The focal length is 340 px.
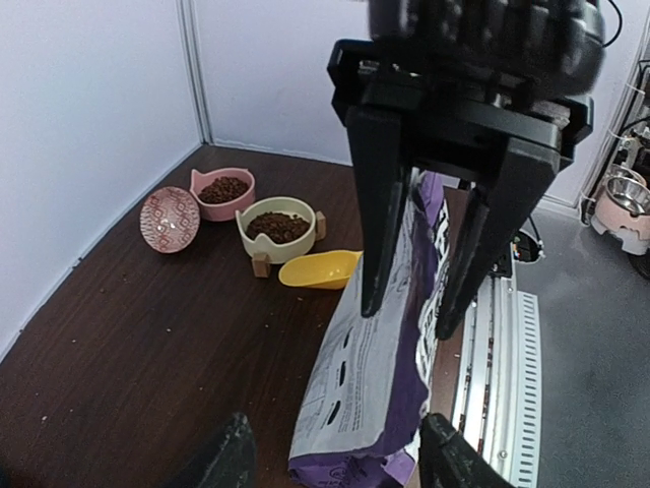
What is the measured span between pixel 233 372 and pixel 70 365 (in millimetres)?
275

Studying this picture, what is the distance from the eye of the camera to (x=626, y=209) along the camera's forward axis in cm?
54.5

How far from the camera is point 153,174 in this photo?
751 millimetres

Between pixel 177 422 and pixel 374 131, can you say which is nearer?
pixel 374 131

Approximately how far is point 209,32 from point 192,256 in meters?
0.572

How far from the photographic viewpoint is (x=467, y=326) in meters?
0.475

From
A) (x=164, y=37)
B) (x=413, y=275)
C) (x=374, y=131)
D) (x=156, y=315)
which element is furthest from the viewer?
(x=164, y=37)

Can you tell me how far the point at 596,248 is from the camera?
1.960 ft

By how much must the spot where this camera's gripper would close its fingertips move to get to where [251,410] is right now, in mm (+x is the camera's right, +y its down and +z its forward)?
(-104, 140, 293)

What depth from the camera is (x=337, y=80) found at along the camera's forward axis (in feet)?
0.389

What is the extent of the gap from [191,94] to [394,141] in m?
0.888

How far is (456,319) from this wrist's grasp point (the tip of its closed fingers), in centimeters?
6.3

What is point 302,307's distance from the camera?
49.9 cm

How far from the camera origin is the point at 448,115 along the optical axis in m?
0.103

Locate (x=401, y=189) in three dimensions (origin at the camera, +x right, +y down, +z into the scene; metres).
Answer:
(0.024, -0.023, 0.119)

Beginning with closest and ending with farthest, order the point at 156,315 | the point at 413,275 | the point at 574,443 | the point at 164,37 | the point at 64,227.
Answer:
the point at 413,275
the point at 574,443
the point at 156,315
the point at 64,227
the point at 164,37

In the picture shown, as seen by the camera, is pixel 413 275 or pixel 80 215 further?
pixel 80 215

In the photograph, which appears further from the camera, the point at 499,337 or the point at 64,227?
the point at 64,227

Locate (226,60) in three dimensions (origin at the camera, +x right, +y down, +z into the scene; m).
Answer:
(-0.270, -0.486, 0.736)

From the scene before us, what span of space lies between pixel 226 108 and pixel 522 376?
0.900m

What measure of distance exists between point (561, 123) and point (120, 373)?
0.540m

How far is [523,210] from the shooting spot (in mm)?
105

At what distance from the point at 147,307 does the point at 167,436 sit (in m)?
0.218

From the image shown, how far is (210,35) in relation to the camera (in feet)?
2.282

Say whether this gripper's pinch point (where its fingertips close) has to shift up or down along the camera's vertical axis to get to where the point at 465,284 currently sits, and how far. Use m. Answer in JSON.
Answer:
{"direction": "up", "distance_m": 0.042}

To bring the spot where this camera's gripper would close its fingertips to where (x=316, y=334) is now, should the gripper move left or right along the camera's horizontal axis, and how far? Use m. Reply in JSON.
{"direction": "left", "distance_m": 0.026}

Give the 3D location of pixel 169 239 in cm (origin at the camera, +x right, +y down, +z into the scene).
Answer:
(-30.7, -2.8, 58.4)
